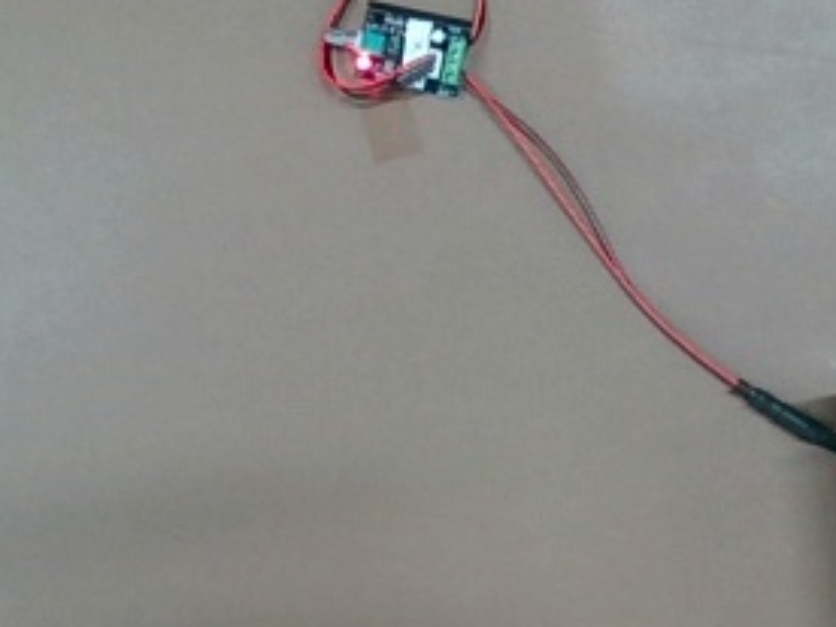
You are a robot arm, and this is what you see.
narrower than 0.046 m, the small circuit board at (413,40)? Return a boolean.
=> true
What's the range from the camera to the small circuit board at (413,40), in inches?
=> 20.8 in or so.
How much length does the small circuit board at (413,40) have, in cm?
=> Estimated 4.9 cm.
